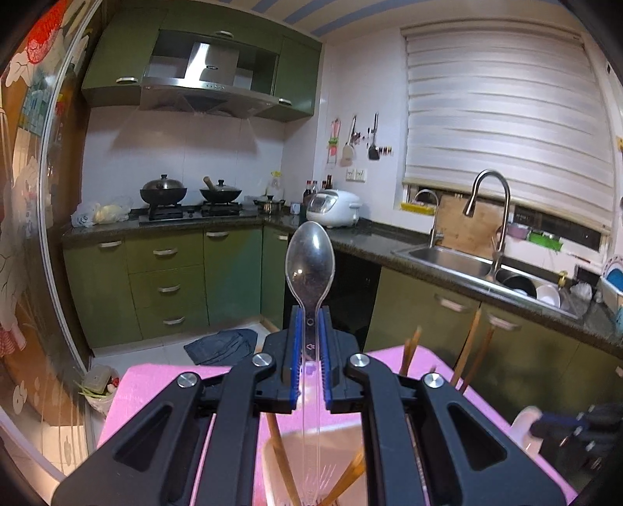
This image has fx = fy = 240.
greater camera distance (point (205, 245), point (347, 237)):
Point (205, 245)
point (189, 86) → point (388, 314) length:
158.3 cm
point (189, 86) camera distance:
101.0 cm
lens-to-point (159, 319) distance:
121.6 cm
